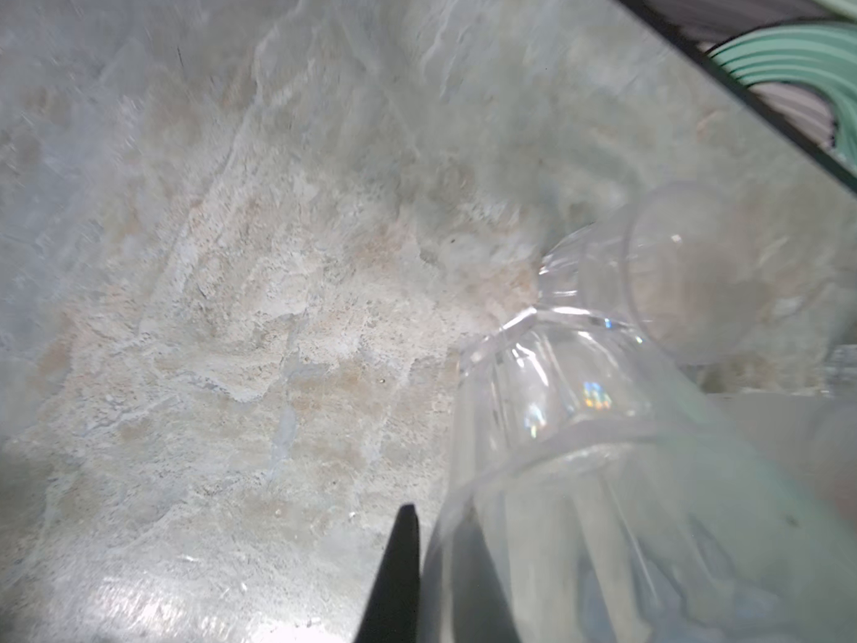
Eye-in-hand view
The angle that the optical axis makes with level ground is 74 degrees.
